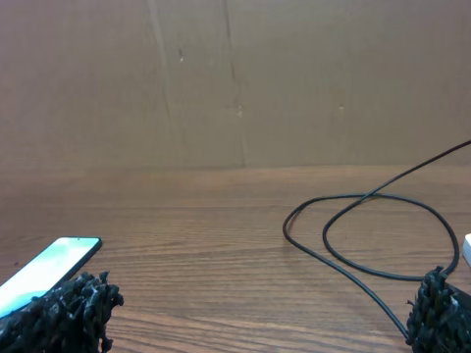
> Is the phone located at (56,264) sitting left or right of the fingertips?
Left
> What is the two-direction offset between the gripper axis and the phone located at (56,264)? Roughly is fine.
271mm to the left, 204mm down
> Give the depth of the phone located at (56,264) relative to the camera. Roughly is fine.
409mm
